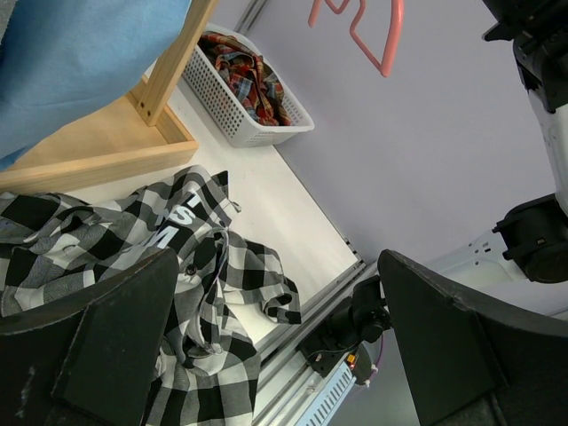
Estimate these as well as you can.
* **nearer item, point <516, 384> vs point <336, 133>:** Point <516, 384>.
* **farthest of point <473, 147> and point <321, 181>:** Point <321, 181>.
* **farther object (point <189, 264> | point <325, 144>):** Point <325, 144>.
